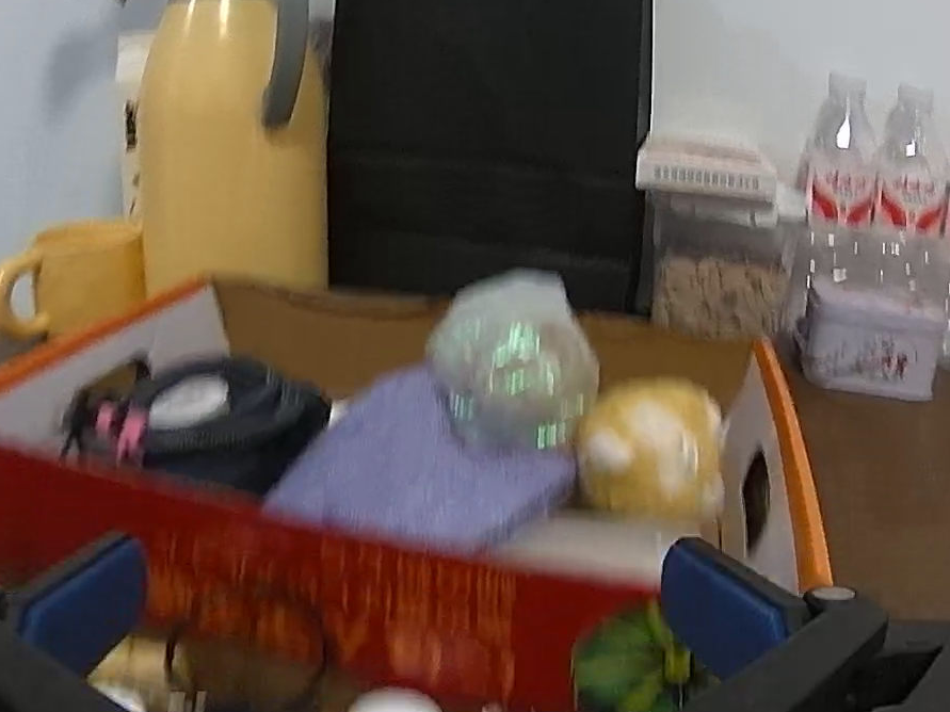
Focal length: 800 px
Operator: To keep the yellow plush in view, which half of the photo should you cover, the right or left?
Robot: left
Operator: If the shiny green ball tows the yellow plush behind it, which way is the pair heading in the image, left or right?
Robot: left
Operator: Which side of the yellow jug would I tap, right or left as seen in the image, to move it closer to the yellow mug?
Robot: right
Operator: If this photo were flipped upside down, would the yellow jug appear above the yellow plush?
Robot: no
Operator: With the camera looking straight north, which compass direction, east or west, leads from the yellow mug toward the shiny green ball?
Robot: east
